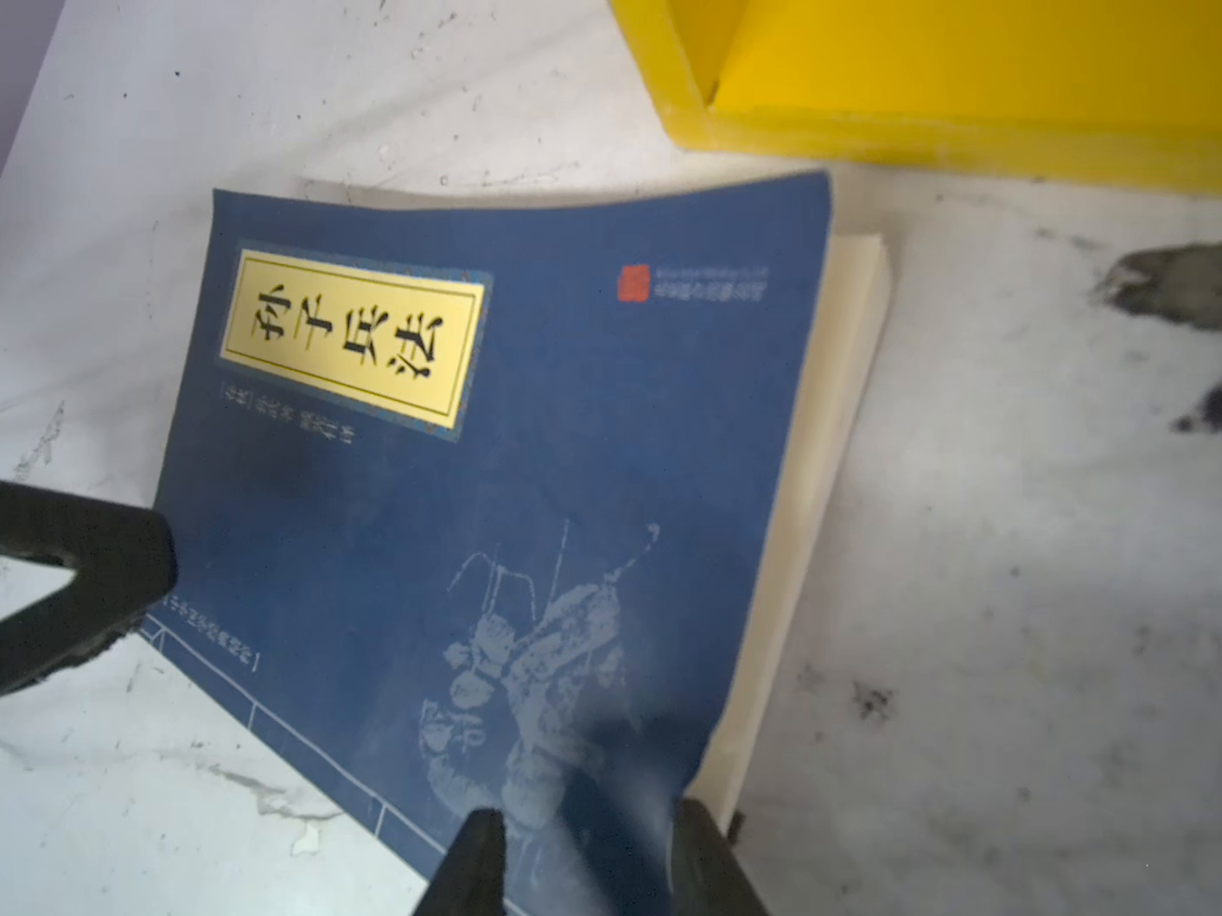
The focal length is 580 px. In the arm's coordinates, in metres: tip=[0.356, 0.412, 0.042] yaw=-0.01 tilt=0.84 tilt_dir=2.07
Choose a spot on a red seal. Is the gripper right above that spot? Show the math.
Red seal: pixel (633, 283)
Spot straight below the gripper: (589, 825)
Error right in the picture ≈ 0.012 m
Error up in the picture ≈ 0.090 m
Picture right, in the arm's axes = (cos(yaw), sin(yaw)) = (cos(-0.01), sin(-0.01)) = (1.000, -0.010)
Picture up, in the arm's axes = (-sin(yaw), cos(yaw)) = (0.010, 1.000)
Move = error right × picture right + error up × picture up = 0.012 × (1.000, -0.010) + 0.090 × (0.010, 1.000) = (0.013, 0.090) m
Target = tip + move = (0.356, 0.412) + (0.013, 0.090) = (0.369, 0.502) m
Length of the move = √(0.013² + 0.090²) = 0.091 m
Lined up (within 0.02 m)? 0.091 ≥ 0.02, so no
